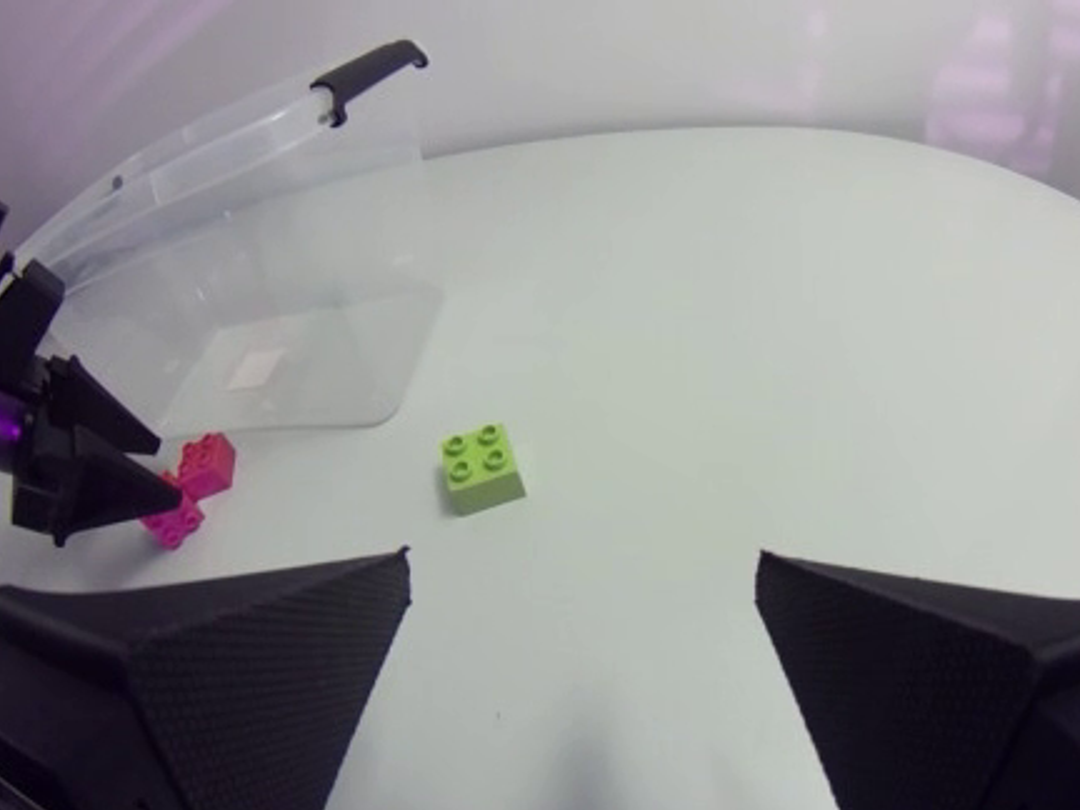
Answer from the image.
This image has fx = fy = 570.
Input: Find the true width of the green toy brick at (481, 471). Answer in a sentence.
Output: A grasp on the green toy brick at (481, 471) requires a jaw opening of about 32 millimeters.
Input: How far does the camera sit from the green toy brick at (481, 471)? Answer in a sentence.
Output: From where the picture was taken, the green toy brick at (481, 471) is about 246 millimeters away.
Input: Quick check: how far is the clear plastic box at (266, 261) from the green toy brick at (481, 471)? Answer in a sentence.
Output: Measured point to point, the clear plastic box at (266, 261) and the green toy brick at (481, 471) are 140 millimeters apart.
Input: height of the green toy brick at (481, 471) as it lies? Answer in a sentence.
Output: The green toy brick at (481, 471) stands 22 millimeters high.
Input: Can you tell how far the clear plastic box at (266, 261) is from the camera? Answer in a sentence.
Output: Looking through the camera, the clear plastic box at (266, 261) is about 222 millimeters away.
